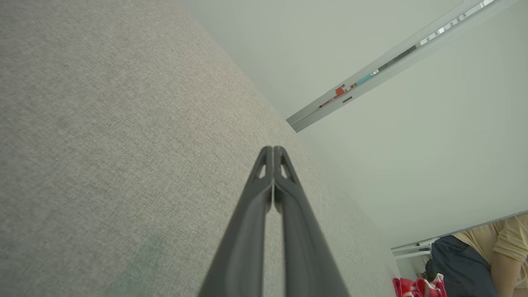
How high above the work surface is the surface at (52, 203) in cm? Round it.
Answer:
0 cm
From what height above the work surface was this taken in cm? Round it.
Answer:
16 cm
